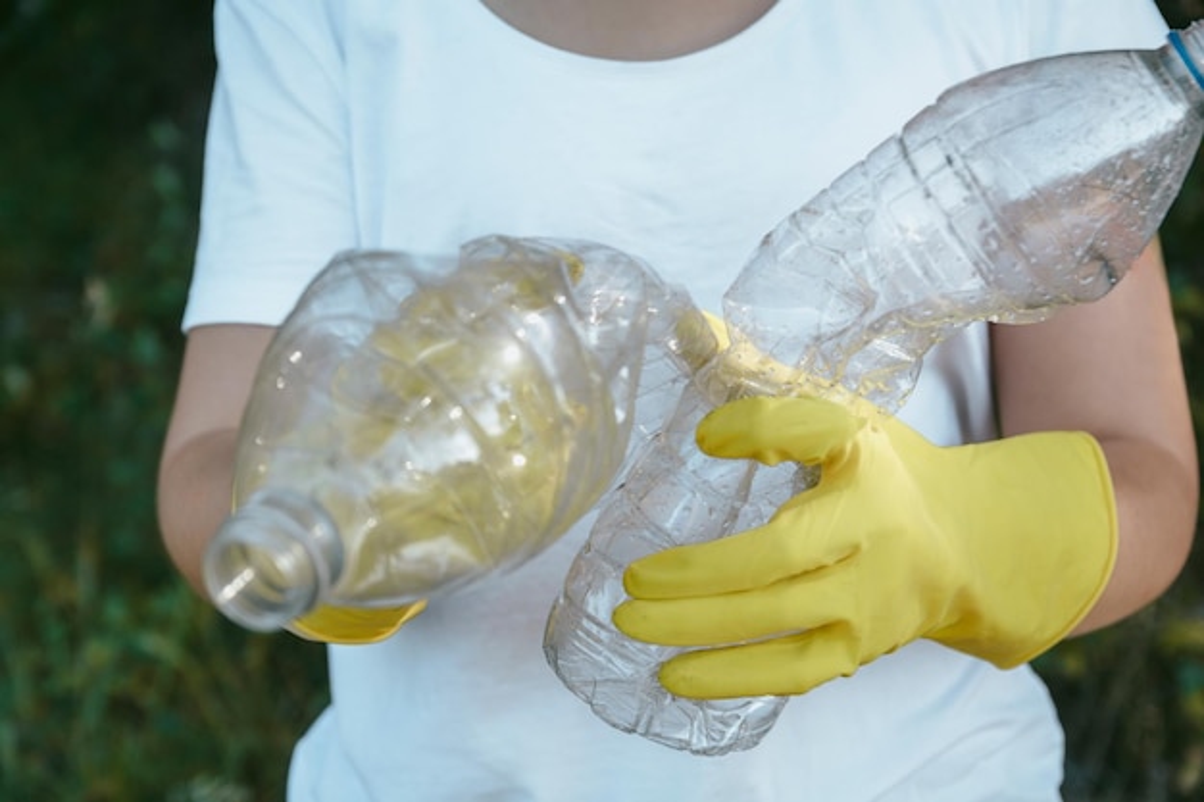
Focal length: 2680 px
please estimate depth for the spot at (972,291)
About 113.0 cm.
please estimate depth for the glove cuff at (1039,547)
About 113.3 cm.
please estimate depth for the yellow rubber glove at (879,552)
About 107.2 cm.
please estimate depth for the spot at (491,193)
About 122.1 cm.
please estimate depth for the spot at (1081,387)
About 123.2 cm.
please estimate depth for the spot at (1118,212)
About 111.5 cm.
